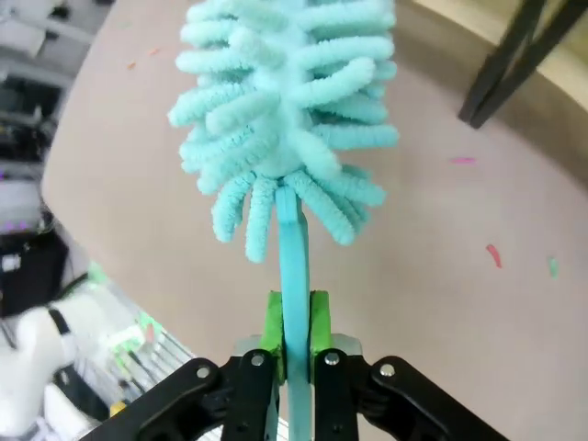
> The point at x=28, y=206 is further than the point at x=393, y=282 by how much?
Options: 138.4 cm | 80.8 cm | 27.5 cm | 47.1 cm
138.4 cm
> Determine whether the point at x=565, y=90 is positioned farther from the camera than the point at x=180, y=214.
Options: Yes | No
No
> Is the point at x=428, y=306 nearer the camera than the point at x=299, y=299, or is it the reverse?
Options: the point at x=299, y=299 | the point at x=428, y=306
the point at x=299, y=299
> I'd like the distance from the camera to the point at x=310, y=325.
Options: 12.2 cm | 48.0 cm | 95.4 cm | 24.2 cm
12.2 cm
